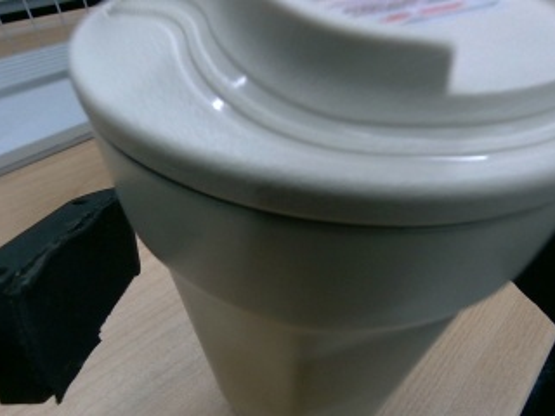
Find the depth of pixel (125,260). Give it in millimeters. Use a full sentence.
Along the camera's viewing axis, pixel (125,260) is 83 millimeters out.
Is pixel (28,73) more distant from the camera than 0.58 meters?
no
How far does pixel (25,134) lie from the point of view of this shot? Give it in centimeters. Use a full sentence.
From where the picture was taken, pixel (25,134) is about 26.4 centimeters away.
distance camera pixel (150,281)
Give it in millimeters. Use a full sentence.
From the lens, pixel (150,281) is about 196 millimeters away.
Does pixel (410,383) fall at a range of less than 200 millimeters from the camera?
yes
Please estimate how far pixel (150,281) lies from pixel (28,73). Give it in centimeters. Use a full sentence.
Measured point to point, pixel (150,281) and pixel (28,73) are 24.9 centimeters apart.
